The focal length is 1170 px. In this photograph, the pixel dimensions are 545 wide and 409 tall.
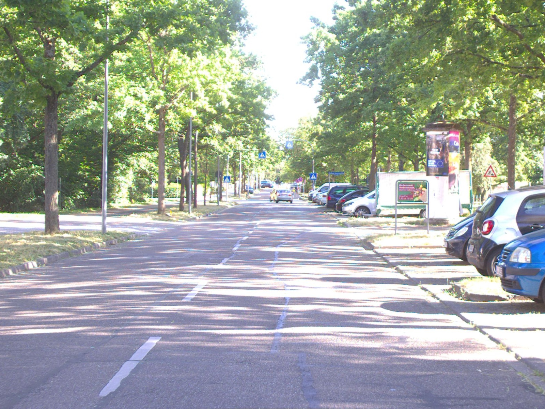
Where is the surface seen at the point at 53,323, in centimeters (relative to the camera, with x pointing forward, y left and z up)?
(1335, 250, -135)

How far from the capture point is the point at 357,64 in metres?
63.6

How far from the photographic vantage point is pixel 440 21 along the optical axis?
1343 inches

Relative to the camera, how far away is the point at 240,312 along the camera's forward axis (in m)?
14.1

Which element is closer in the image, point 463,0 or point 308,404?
point 308,404

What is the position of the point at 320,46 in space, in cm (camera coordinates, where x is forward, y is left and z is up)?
(6434, -267, 866)

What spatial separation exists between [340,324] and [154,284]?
598cm

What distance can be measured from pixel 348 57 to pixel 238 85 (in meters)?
7.42

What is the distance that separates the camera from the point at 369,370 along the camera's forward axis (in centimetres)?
986

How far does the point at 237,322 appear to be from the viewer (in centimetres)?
1311

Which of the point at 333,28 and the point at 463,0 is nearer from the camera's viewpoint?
the point at 463,0

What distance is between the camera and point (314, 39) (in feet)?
207

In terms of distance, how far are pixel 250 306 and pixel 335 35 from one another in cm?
4991

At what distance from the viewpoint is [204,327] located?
42.1 feet

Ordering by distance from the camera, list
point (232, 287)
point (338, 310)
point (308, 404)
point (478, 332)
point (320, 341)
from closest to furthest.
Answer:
point (308, 404), point (320, 341), point (478, 332), point (338, 310), point (232, 287)

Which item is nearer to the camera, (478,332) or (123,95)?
(478,332)

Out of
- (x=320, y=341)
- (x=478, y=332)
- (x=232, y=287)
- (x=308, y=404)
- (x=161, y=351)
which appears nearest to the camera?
(x=308, y=404)

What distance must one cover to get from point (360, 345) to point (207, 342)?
1506 mm

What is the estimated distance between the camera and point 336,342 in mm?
11639

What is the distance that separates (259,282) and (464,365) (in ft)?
28.7

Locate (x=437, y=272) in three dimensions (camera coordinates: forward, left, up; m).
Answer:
(21.75, -3.08, -1.26)

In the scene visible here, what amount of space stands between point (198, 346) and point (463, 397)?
11.0ft

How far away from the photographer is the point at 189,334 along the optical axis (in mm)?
12183
